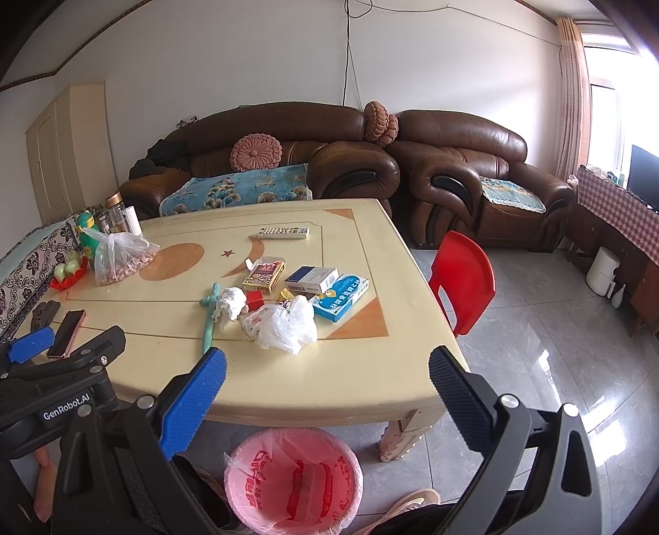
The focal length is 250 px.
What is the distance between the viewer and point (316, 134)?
5.381 ft

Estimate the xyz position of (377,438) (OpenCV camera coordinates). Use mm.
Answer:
(154, 488, 649)

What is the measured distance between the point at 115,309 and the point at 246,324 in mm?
394

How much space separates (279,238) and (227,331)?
0.337 meters

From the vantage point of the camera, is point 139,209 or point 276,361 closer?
point 276,361

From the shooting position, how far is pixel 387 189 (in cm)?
127.7

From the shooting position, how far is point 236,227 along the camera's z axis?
76.5 cm

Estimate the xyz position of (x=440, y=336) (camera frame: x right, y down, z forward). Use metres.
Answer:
(0.192, 0.098, 0.388)

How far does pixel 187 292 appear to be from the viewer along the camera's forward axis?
1.640 feet

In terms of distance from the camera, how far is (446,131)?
1.594 m

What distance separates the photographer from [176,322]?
424mm

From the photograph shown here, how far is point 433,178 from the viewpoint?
125.6cm

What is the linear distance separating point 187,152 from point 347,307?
1.964 m

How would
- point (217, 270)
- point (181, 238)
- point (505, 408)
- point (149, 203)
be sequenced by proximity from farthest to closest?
1. point (149, 203)
2. point (181, 238)
3. point (217, 270)
4. point (505, 408)

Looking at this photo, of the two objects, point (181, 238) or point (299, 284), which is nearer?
point (299, 284)

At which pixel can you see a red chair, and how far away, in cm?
(466, 284), 57.9 cm

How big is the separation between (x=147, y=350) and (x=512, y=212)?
6.088 ft

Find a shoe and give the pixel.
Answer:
(407,504)

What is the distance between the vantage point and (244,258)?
2.002ft
